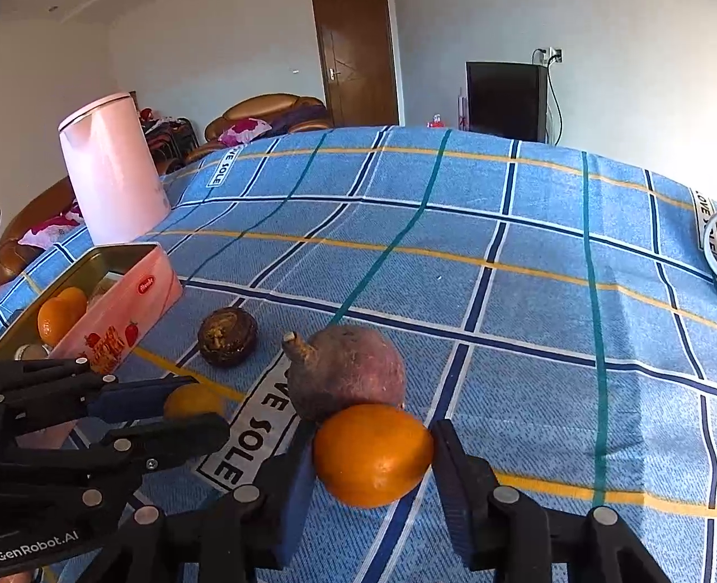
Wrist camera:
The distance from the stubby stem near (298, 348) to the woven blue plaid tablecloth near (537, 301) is 0.155 meters.
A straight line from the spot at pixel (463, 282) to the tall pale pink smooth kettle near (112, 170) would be 0.453 meters long.
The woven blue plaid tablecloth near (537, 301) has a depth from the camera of 0.199 meters.
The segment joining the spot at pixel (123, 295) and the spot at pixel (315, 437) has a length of 0.191 meters.
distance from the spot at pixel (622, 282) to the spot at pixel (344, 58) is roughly 4.419 meters
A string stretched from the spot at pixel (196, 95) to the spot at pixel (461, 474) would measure 4.605 meters.
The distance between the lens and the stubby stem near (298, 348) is 0.127 meters.
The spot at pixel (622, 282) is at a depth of 0.200 meters.
